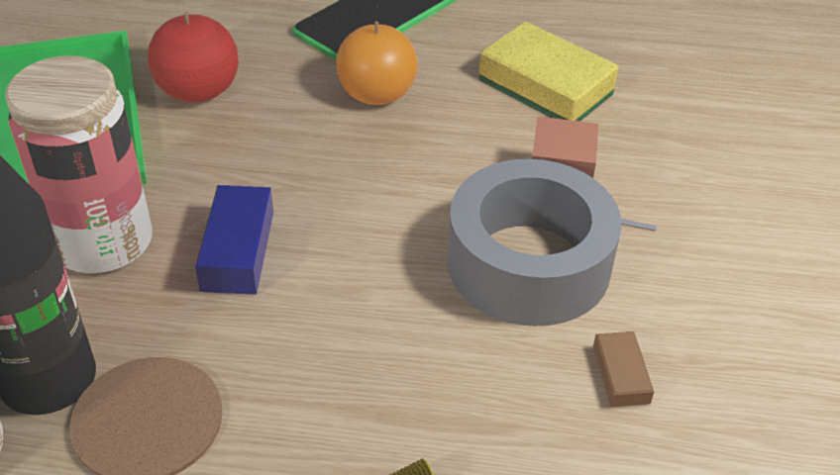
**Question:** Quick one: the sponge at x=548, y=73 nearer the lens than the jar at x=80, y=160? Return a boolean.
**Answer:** false

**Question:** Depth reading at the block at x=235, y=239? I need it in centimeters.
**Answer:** about 70.2 cm

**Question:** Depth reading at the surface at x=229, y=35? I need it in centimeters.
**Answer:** about 83.3 cm

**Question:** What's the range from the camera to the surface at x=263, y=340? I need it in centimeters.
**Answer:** about 67.6 cm

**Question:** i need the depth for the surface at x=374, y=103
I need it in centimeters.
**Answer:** about 83.8 cm

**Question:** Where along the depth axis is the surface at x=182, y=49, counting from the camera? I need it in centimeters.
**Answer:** about 80.5 cm

